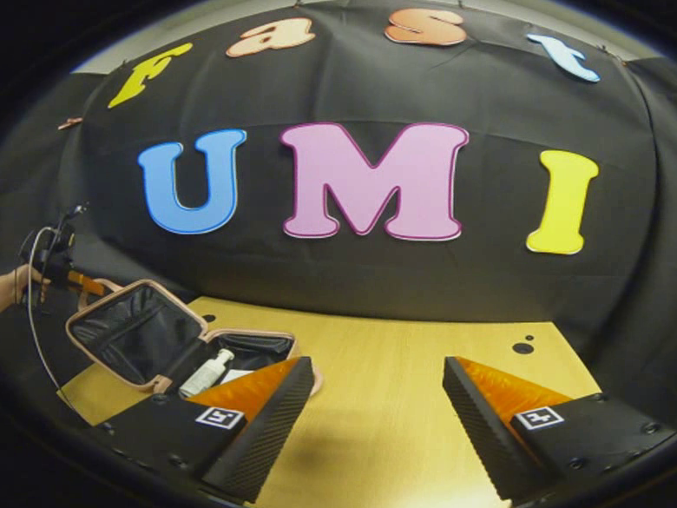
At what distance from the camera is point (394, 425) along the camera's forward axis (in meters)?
0.325

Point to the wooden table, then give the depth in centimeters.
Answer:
(384, 359), 49.5 centimeters

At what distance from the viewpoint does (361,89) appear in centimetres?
40.2

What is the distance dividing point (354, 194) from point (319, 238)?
0.132 metres

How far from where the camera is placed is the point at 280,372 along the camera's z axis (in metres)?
0.124

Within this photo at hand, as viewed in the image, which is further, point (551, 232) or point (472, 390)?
point (551, 232)

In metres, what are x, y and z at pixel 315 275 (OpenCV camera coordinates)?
(-0.055, 0.057, 0.617)

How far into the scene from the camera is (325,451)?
10.82 inches

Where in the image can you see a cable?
[35,336]

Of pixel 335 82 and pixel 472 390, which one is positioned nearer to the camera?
pixel 472 390

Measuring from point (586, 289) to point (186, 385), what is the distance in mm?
1011

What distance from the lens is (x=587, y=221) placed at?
1.316 ft

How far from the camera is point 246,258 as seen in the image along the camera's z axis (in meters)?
0.625

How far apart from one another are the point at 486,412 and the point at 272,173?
54.3cm

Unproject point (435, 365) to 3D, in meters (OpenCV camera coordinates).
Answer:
(0.194, 0.259, 0.469)

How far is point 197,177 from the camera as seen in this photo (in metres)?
0.528

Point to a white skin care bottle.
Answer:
(207,372)

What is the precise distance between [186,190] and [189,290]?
1.330 feet

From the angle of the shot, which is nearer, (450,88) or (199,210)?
(450,88)

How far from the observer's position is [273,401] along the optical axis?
9.1 cm

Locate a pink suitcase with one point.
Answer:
[167,377]
